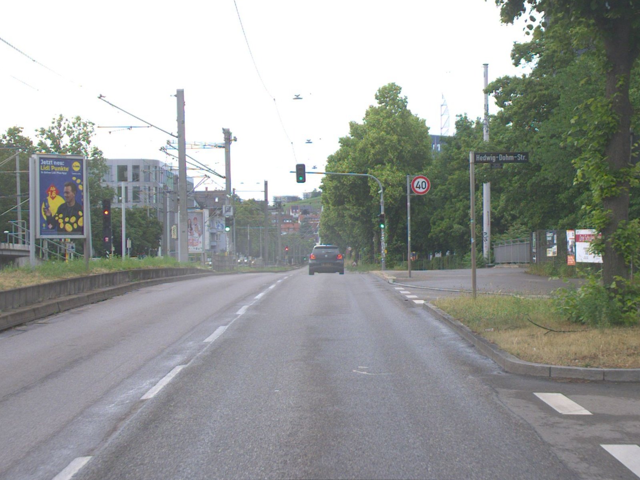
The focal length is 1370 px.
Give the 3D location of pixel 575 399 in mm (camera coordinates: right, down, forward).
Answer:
(2182, 1348, 11699)

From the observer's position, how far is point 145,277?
36.2m

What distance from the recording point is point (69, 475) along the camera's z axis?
323 inches

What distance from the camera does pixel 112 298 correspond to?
28941 millimetres

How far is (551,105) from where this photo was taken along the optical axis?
4737 cm

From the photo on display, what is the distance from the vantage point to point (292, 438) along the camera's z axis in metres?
9.42

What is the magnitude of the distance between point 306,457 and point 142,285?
25.5 meters

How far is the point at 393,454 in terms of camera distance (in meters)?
8.77

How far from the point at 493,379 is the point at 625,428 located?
317cm

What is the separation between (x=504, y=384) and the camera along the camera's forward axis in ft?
41.7

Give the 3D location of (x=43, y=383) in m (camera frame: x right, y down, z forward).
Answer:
(-2.63, 1.36, 13.10)

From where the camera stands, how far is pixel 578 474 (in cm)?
815

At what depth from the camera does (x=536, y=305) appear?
21.4 m

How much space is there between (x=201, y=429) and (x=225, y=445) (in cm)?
59

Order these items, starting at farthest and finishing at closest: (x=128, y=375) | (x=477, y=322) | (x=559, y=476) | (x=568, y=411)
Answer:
(x=477, y=322) → (x=128, y=375) → (x=568, y=411) → (x=559, y=476)

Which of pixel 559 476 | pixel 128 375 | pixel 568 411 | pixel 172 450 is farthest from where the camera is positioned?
pixel 128 375

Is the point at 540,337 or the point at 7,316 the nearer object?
the point at 540,337

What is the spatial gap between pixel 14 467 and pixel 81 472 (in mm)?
631

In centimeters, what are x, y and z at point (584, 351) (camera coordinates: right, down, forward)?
(274, 115, 1418)

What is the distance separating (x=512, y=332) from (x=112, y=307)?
10851mm

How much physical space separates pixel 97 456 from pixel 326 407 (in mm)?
2692

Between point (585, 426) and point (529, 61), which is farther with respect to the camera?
point (529, 61)

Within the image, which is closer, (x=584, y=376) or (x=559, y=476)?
(x=559, y=476)
